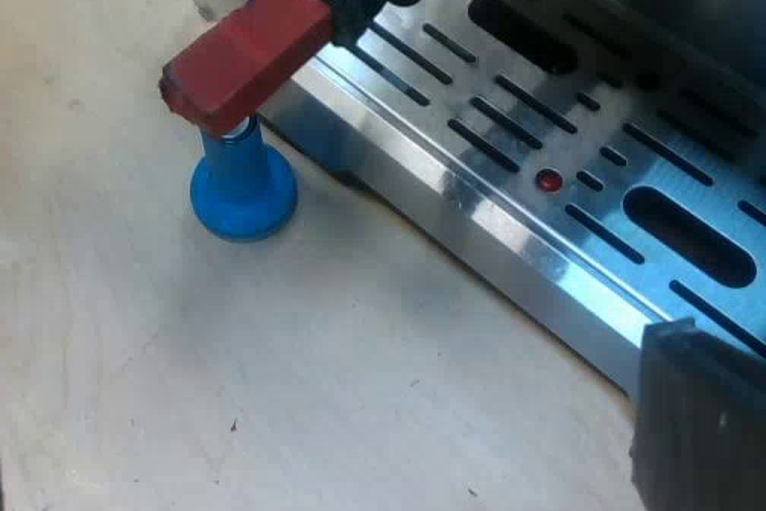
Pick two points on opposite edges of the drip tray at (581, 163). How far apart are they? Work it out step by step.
True size ~ 12.9 cm
Opposite edges: (483, 274), (656, 39)
Apparent size = sqrt((656 - 483)**2 + (274 - 39)**2) = 292 px
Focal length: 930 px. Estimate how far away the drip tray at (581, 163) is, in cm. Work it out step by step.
Depth = focal length * true size / apparent size = 930 * 12.9 / 292 = 41.1 cm
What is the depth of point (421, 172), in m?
0.390
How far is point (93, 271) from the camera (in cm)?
43.7
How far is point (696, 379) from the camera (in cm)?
9.3
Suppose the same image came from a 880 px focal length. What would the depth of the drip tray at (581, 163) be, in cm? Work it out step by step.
Depth = focal length * true size / apparent size = 880 * 12.9 / 292 = 38.9 cm
